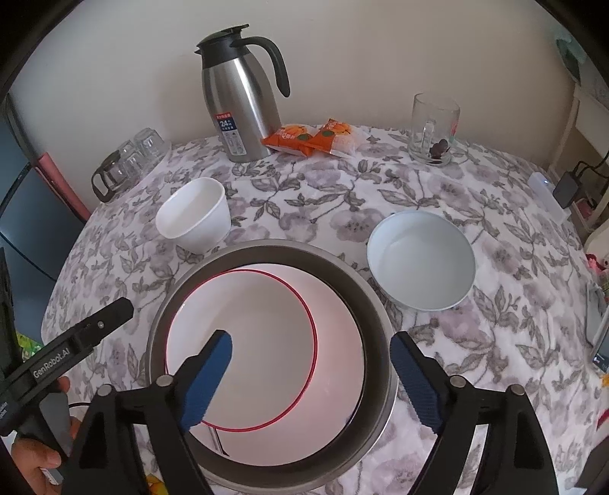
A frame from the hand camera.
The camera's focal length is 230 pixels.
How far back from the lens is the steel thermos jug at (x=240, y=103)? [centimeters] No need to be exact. 31 cm
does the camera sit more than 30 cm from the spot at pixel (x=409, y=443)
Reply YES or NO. NO
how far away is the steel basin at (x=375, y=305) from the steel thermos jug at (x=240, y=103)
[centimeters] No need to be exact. 38 cm
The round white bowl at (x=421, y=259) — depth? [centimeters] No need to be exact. 23 cm
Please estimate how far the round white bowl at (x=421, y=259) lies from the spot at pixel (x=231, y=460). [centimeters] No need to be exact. 27 cm
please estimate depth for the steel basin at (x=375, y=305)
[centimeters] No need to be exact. 18 cm
